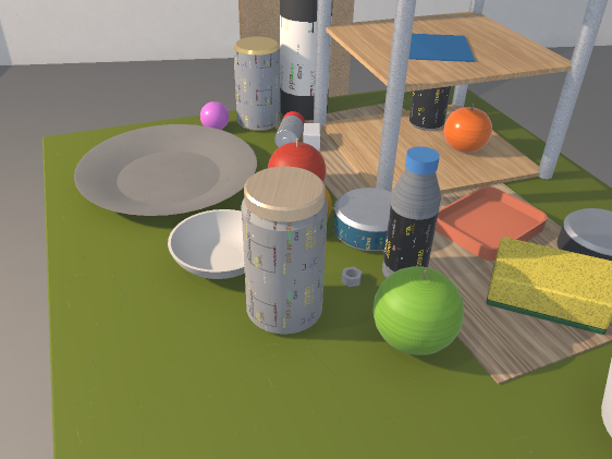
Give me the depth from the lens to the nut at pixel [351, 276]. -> 24.6 in from the camera.
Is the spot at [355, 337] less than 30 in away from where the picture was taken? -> yes
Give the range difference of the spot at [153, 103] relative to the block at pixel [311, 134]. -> by 76.7 in
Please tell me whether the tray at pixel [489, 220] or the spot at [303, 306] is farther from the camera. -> That's the tray at pixel [489, 220].
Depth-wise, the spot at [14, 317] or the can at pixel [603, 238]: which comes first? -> The can at pixel [603, 238] is closest.
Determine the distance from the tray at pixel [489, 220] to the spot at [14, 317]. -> About 55.2 in apart.
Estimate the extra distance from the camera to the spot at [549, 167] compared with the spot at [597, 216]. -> 4.7 in behind.
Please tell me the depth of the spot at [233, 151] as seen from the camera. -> Estimated at 31.9 in.
